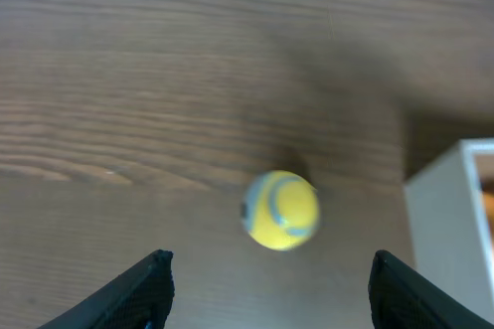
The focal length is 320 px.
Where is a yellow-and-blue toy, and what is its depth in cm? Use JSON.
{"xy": [279, 210], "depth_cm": 22.0}
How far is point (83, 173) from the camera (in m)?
0.303
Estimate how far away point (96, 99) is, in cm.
32.9
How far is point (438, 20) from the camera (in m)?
0.332
